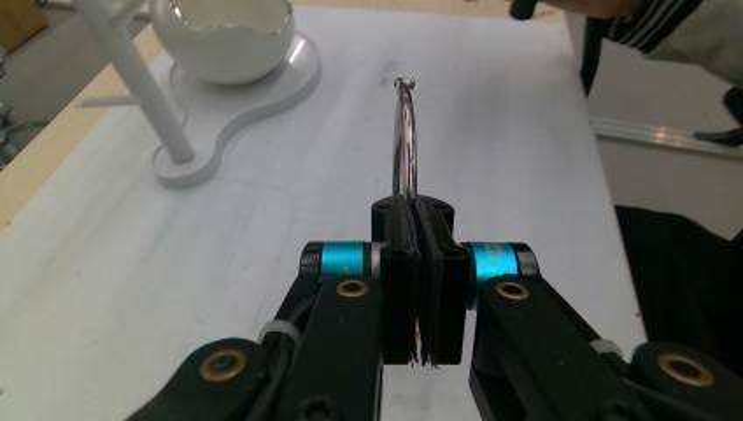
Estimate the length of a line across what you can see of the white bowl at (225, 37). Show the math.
True size: about 11.5 cm
Opposite edges: (162, 42), (290, 42)
Size in pixels = 290 - 162 = 128 px
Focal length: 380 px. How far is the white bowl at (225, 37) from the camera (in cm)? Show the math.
Distance from the camera = focal length * true size / size in pixels = 380 * 11.5 / 128 = 34.1 cm
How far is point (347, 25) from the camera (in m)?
0.496
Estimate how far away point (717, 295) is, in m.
0.361
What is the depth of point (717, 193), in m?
1.072
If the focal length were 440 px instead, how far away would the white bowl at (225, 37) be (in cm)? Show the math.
Distance from the camera = focal length * true size / size in pixels = 440 * 11.5 / 128 = 39.5 cm
